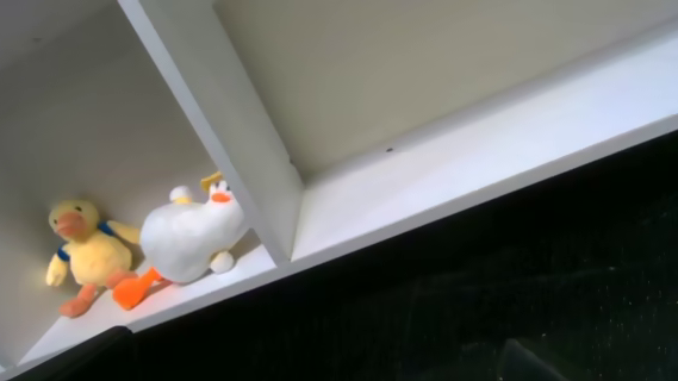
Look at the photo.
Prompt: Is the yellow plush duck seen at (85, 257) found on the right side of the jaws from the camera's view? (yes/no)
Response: No

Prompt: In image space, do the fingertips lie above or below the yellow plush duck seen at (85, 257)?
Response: Below

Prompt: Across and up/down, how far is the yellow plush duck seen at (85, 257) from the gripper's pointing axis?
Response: 27.6 cm left, then 17.5 cm down

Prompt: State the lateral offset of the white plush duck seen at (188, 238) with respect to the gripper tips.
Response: 12.4 cm left

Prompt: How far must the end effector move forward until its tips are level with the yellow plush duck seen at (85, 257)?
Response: 28.8 cm

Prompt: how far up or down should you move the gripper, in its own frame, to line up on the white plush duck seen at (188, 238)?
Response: 10.6 cm down

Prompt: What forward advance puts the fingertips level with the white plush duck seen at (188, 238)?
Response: 22.1 cm

